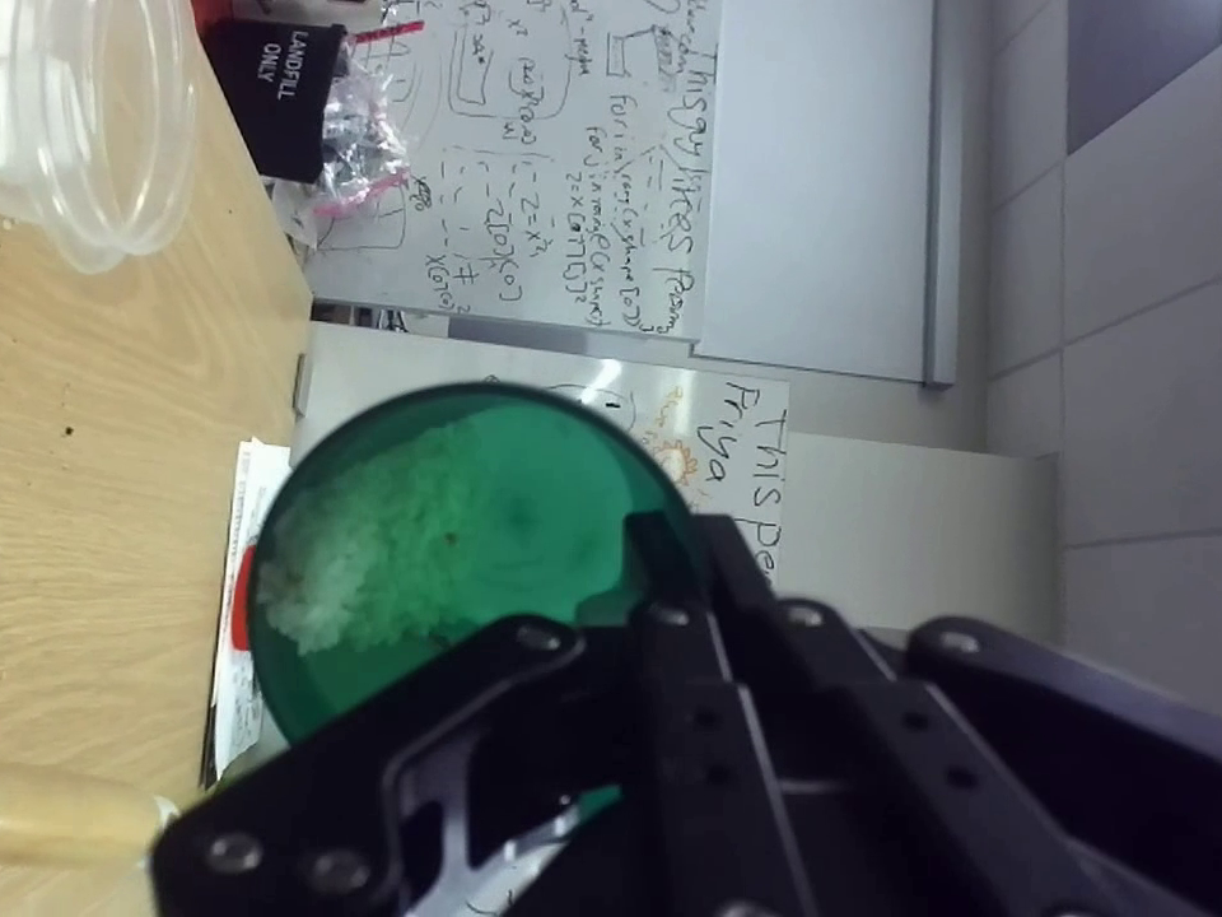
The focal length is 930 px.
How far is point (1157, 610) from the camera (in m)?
3.16
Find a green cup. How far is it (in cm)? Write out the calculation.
Position in the image: (455, 504)
Endpoints: (250, 605), (650, 458)
Apparent size = sqrt((650 - 250)^2 + (605 - 458)^2) = 426 px
Physical size: about 7.5 cm
Distance = focal length * physical size / apparent size = 930 * 7.5 / 426 = 16.4 cm
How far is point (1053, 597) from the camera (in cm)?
381.2
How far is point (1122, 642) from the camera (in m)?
3.32
